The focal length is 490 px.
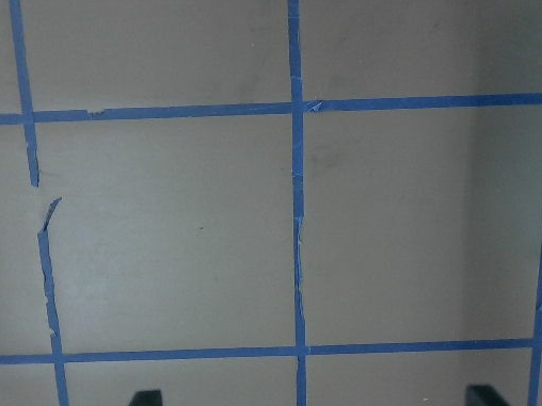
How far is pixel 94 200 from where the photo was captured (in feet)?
1.55

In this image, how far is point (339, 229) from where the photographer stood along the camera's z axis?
1.567 feet

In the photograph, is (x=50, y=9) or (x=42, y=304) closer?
(x=50, y=9)

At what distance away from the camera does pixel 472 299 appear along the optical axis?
0.49m

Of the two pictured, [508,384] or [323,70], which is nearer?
[323,70]

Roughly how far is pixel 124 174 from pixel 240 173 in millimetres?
110

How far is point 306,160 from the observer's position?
465 millimetres

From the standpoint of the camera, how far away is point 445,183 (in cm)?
46.9

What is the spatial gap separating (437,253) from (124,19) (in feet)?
1.20

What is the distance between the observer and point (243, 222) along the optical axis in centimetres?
47.7

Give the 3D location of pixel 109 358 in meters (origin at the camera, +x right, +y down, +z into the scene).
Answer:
(-0.166, 0.160, 0.504)

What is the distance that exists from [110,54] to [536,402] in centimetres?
55.2

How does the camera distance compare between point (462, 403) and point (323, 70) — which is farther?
point (462, 403)

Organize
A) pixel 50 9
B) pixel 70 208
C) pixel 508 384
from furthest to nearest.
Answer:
pixel 508 384 → pixel 70 208 → pixel 50 9

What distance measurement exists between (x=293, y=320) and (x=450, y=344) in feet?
0.54

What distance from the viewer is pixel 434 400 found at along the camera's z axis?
512 mm

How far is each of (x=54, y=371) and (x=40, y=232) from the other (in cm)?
14.8

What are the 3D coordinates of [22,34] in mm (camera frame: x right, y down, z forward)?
(-221, -150, 445)

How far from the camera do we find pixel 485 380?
507 mm

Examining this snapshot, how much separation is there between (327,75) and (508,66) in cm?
16.5

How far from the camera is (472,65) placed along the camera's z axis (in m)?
0.45

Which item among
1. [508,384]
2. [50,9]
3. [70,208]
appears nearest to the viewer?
[50,9]

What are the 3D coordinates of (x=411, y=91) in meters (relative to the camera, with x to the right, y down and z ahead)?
(0.129, -0.103, 0.453)
